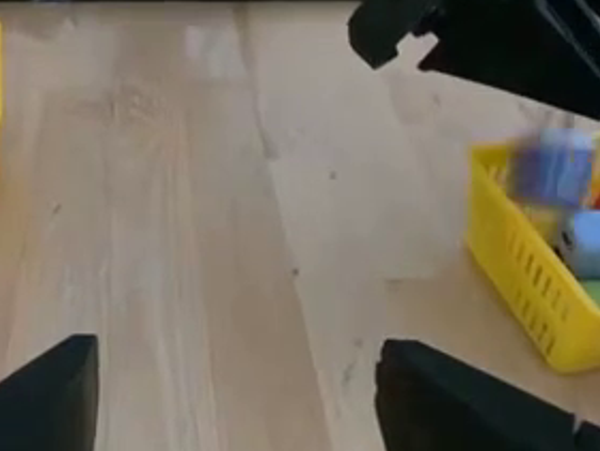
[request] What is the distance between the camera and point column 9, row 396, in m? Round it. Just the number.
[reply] 0.08
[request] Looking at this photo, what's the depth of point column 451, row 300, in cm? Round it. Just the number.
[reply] 36
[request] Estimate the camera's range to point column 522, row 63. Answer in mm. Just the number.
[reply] 302
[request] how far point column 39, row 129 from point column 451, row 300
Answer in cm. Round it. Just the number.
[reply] 26
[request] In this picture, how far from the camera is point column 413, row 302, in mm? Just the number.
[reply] 356
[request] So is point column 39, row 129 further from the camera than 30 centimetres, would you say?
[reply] Yep.
